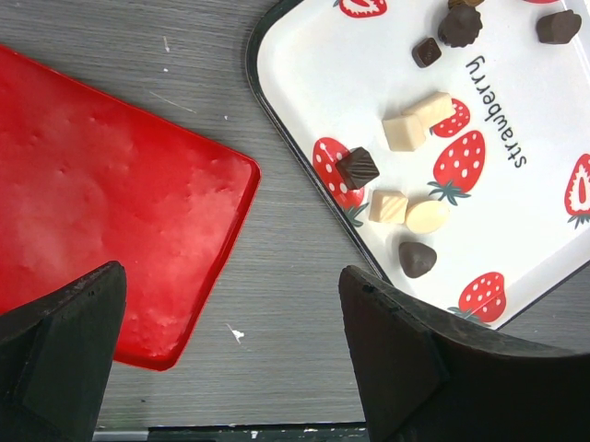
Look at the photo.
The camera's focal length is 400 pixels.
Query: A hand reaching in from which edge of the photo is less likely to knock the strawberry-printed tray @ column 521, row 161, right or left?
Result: left
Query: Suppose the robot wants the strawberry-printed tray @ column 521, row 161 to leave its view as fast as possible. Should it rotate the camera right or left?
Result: left
